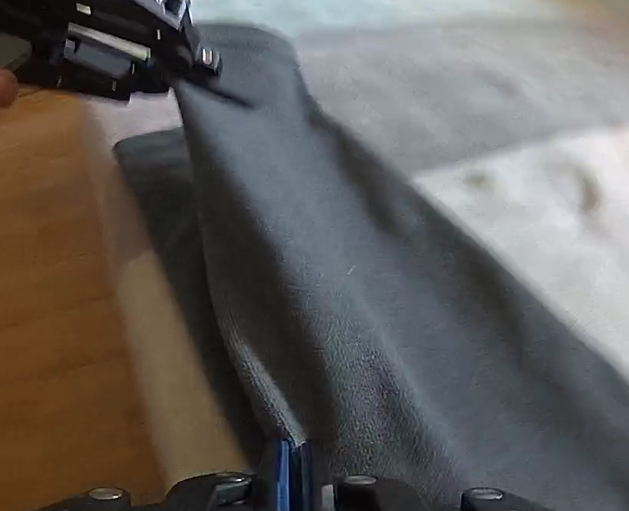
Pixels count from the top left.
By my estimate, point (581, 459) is 17.9 centimeters from the camera.
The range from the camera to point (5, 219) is 105.5 centimeters.
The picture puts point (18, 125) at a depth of 134.8 centimeters.
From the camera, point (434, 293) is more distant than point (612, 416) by 5.2 centimeters.
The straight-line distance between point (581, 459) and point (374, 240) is 13.4 centimeters.
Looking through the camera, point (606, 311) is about 24.7 centimeters away.
